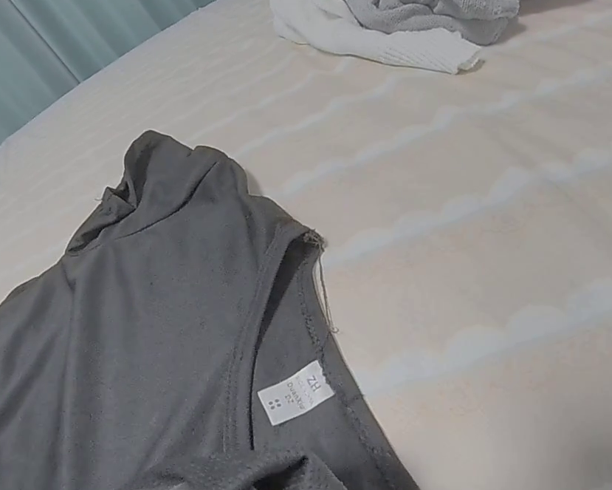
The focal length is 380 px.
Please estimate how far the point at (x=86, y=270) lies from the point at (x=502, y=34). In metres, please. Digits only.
0.421
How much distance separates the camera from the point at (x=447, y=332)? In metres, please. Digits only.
0.167
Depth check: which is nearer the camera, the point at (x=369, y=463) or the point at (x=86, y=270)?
point at (x=369, y=463)
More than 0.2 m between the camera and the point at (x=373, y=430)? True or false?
False.
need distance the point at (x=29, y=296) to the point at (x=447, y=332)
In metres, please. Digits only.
0.345
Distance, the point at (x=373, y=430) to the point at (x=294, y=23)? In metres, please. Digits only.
0.435
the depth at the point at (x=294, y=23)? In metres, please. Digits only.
0.427
